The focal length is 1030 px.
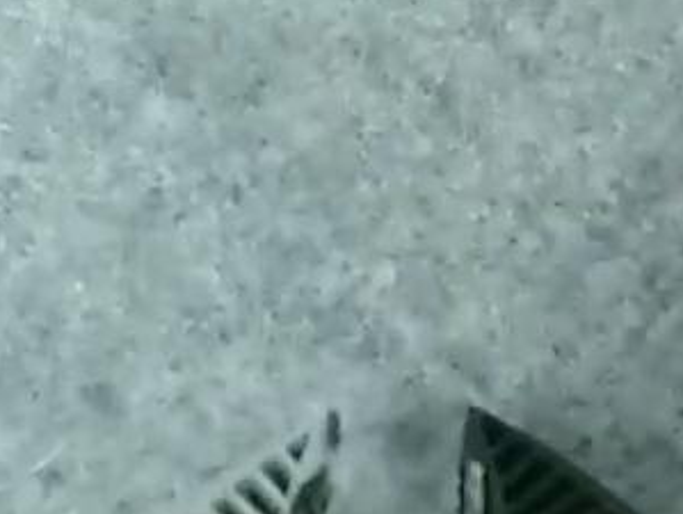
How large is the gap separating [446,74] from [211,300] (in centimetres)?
4.9

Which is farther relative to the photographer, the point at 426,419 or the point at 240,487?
the point at 426,419

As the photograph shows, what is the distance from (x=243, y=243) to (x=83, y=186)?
0.02m

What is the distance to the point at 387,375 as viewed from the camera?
14.9 centimetres

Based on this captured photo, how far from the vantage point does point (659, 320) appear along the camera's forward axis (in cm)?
15.4

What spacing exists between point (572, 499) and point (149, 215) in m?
0.07

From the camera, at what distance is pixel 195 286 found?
149mm

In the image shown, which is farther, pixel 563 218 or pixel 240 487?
pixel 563 218

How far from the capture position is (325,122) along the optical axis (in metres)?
0.15

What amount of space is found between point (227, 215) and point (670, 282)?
0.07m

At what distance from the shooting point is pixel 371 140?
0.15 meters

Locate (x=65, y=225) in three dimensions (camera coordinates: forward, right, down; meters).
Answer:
(0.149, -0.039, -0.004)

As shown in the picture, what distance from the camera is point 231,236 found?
0.15 meters

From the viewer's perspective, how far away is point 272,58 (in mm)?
155

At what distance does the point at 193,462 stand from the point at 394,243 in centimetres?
4.2

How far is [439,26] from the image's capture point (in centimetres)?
15.8

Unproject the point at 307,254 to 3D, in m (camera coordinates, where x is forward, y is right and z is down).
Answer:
(0.151, -0.005, 0.000)

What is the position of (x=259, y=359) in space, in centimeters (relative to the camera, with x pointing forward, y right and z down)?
(14.8, -1.2, 1.5)

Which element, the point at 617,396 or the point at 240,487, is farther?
the point at 617,396

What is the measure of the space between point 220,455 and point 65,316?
0.095ft

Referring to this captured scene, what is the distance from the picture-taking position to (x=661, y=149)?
0.517ft
